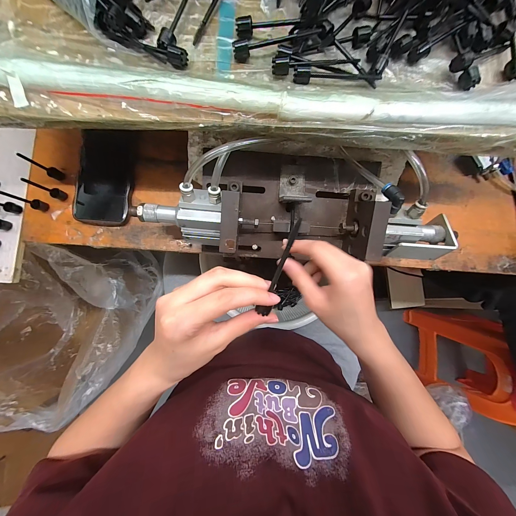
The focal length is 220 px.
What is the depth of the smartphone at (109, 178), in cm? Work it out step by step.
Edges: (111, 130), (99, 226)
True span across the line of sight ≈ 14.6 cm
Span in pixels = √((111 − 99)² + (226 − 130)²) = 97 px
Depth = focal length × true span / span in pixels = 220 × 14.6 / 97 = 33.1 cm
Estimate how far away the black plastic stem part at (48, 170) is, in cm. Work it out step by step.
Edges: (15, 154), (65, 179)
True span across the line of sight ≈ 7.9 cm
Span in pixels = √((65 − 15)² + (179 − 154)²) = 56 px
Depth = focal length × true span / span in pixels = 220 × 7.9 / 56 = 31.0 cm
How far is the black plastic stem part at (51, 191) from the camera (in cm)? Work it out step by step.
Edges: (20, 180), (68, 197)
True span across the line of sight ≈ 7.1 cm
Span in pixels = √((68 − 20)² + (197 − 180)²) = 51 px
Depth = focal length × true span / span in pixels = 220 × 7.1 / 51 = 30.6 cm
